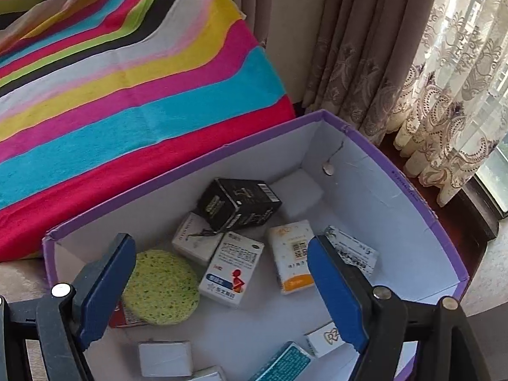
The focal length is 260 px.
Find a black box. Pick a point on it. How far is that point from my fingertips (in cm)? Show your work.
Where the fingertips would meet: pixel (222, 237), depth: about 12.9 cm
Black box: pixel (230, 205), depth: about 23.4 cm
Forward = object depth - fingertip depth = 23.4 - 12.9 = 10.5 cm
Right of the fingertips: about 0.8 cm
Down from the fingertips: about -0.1 cm
Distance = sqrt(forward^2 + right^2 + down^2) = sqrt(10.5^2 + 0.8^2 + (-0.1)^2) = 10.5 cm
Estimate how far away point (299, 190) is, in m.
0.304
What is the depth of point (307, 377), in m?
0.195
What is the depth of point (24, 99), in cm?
29.3
